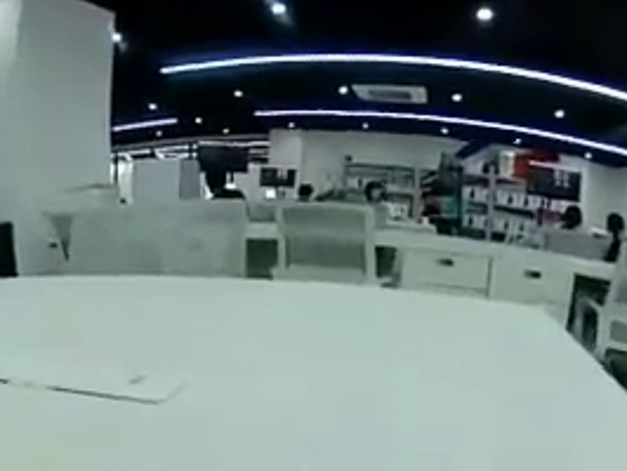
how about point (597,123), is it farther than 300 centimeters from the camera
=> Yes
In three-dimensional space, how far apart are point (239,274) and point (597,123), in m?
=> About 6.475 meters
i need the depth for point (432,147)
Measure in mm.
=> About 6090 millimeters
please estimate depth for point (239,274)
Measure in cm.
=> About 116.4 centimeters
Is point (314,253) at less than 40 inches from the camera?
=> No
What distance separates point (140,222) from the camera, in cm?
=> About 117.8 centimeters
